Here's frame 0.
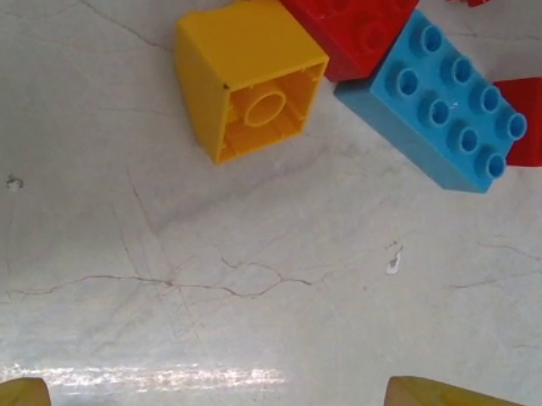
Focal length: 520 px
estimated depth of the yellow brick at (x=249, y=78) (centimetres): 13
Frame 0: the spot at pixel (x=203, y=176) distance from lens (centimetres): 16
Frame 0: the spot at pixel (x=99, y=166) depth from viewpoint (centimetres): 14
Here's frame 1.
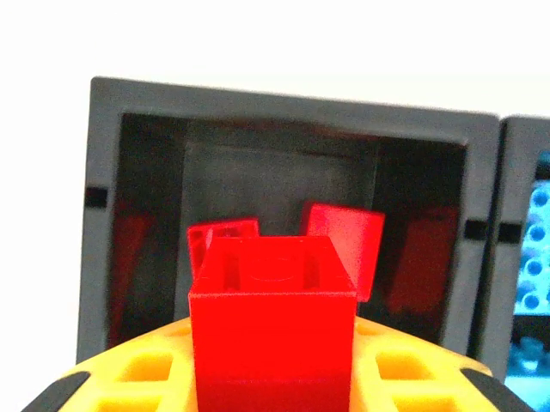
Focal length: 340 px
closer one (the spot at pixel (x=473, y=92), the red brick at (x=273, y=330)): red brick at (x=273, y=330)
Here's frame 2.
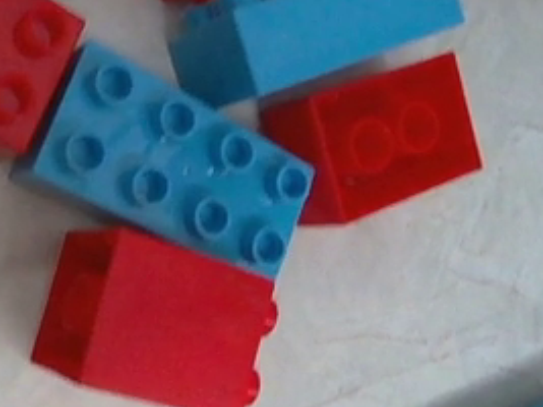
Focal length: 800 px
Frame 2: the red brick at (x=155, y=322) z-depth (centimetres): 16
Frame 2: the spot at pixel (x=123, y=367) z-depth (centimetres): 15
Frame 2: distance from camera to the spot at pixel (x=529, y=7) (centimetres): 27
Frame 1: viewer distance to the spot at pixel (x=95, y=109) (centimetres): 9
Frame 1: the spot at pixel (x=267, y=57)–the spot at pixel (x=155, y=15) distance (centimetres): 6
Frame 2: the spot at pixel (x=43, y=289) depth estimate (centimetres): 18
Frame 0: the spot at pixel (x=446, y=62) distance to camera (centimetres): 17
